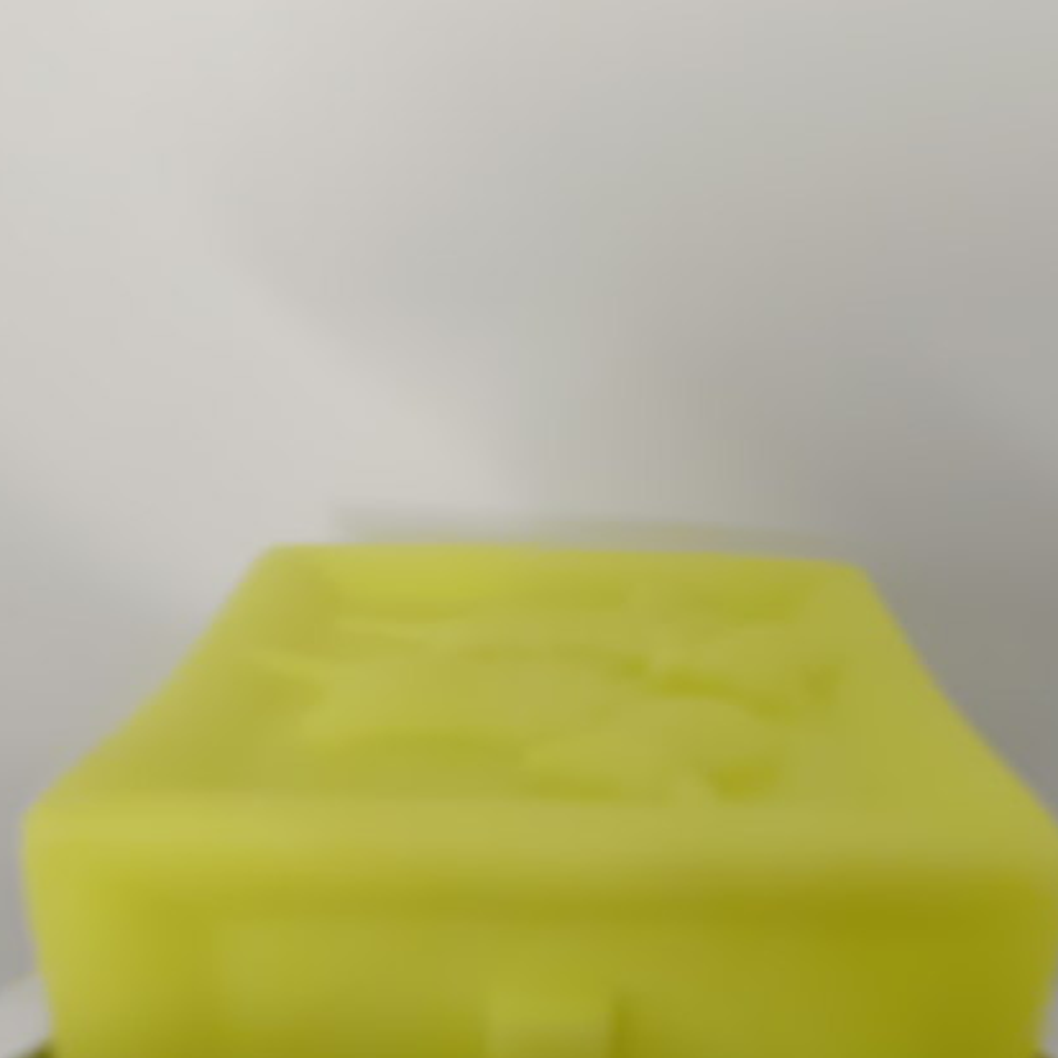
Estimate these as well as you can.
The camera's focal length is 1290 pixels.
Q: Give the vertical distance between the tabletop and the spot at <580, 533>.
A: 0.0 centimeters
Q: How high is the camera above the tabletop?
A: 12.6 centimeters
